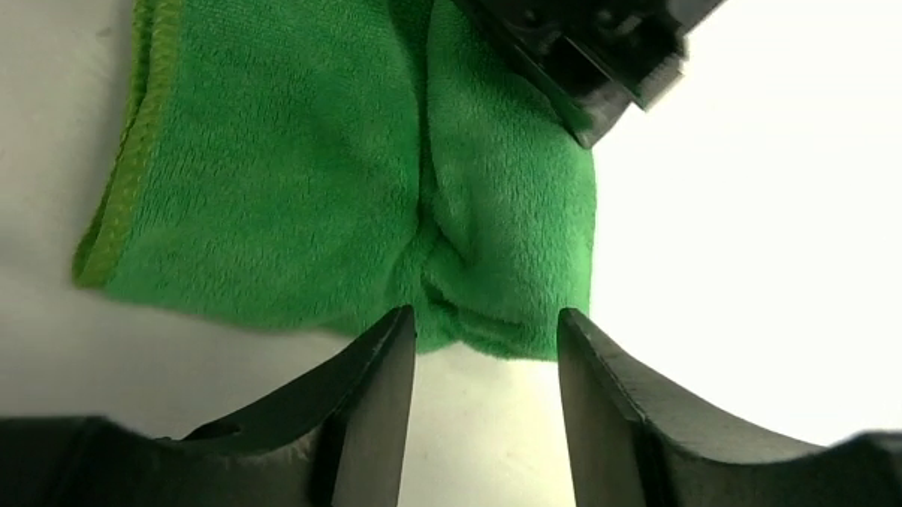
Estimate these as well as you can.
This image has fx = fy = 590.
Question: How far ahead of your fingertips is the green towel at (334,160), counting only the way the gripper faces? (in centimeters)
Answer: 4 centimeters

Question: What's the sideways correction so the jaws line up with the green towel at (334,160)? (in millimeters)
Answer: left 43 millimeters

